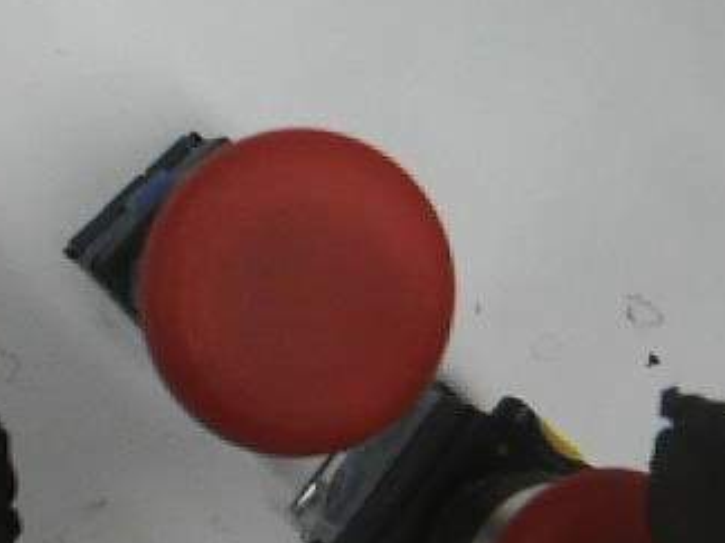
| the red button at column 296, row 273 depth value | 12.8 centimeters |
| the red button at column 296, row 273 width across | 3.8 centimeters |
